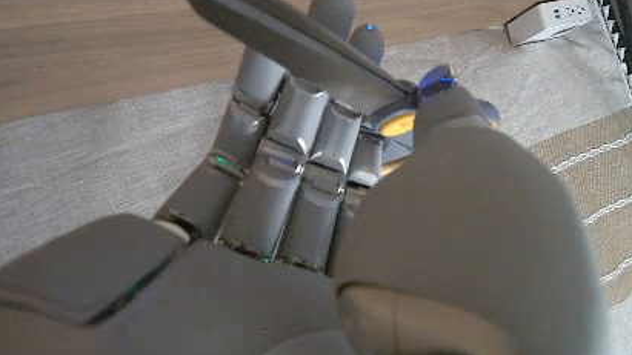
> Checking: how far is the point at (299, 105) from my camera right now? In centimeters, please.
10.9 centimeters
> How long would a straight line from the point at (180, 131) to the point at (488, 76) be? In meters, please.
0.510 meters
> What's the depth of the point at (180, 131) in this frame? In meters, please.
0.446 meters
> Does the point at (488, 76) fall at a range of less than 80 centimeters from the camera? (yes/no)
yes
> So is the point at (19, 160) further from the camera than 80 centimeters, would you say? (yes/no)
no
